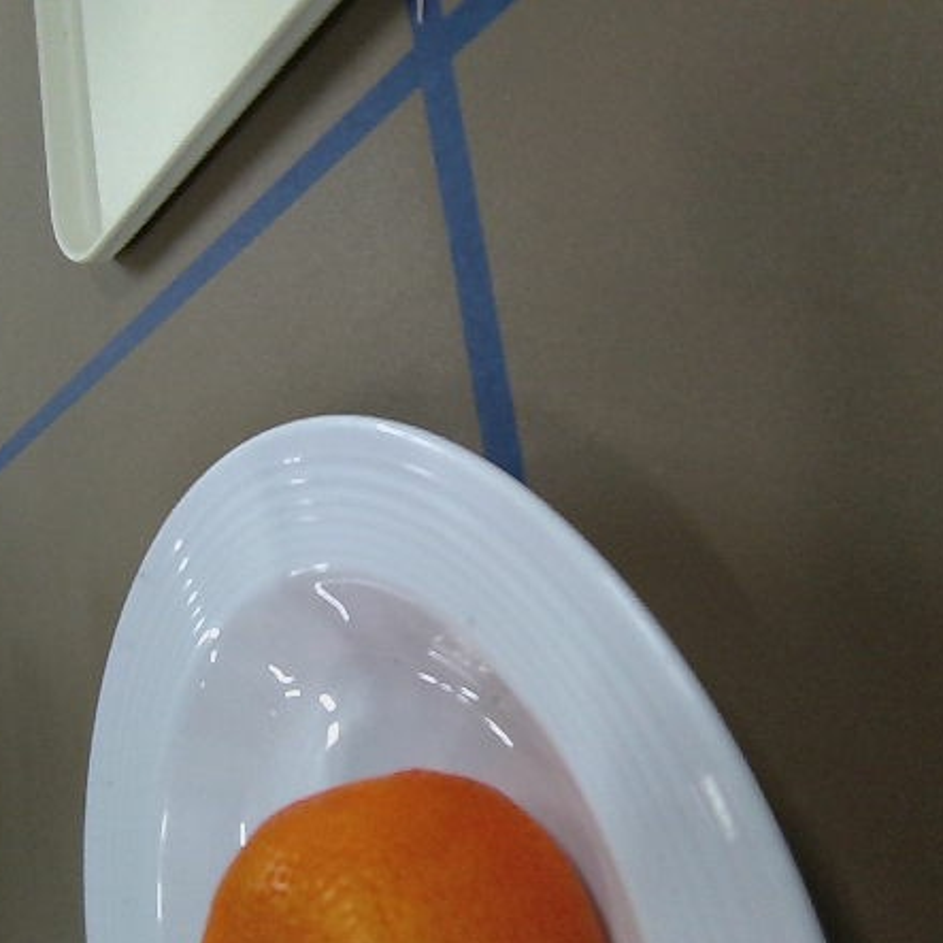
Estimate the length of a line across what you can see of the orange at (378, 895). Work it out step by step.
Real size: about 6.4 cm
Edges: (216, 895), (588, 895)
Size in the image = 588 - 216 = 372 px
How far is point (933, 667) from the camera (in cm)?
13.5
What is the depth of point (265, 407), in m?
0.275
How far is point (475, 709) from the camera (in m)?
0.188
